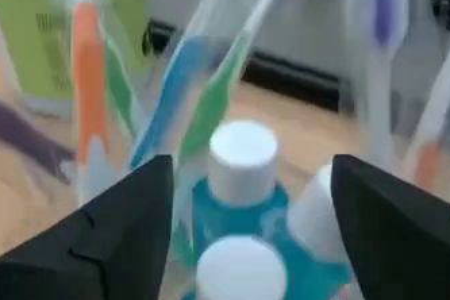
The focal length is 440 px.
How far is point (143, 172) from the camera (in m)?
0.092
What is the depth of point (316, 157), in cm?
26.9
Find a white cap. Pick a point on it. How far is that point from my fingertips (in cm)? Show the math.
Where the fingertips would meet: at (252, 170), depth ≈ 10.9 cm
White cap: at (239, 268), depth ≈ 11.8 cm
Forward = object depth - fingertip depth = 11.8 - 10.9 = 0.9 cm
Right of the fingertips ≈ -0.3 cm
Down from the fingertips ≈ 2.8 cm
Straight-line distance = sqrt(forward^2 + right^2 + down^2) = sqrt(0.9^2 + (-0.3)^2 + 2.8^2) = 3.0 cm
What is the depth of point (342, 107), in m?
0.297
